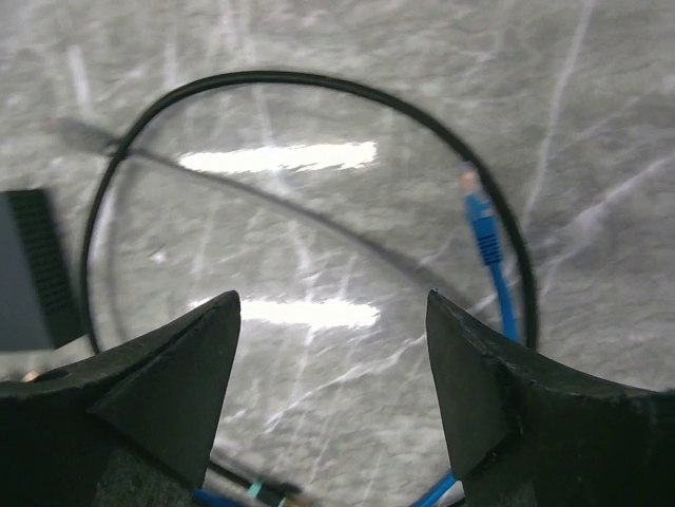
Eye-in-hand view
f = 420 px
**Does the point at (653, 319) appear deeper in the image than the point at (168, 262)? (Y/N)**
N

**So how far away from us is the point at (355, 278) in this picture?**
approx. 22.5 centimeters

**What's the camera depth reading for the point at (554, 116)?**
approx. 18.7 centimeters

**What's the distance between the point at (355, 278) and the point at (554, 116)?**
approx. 12.3 centimeters

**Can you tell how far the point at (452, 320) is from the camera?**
approx. 11.1 centimeters

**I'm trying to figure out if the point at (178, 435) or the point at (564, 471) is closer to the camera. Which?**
the point at (564, 471)

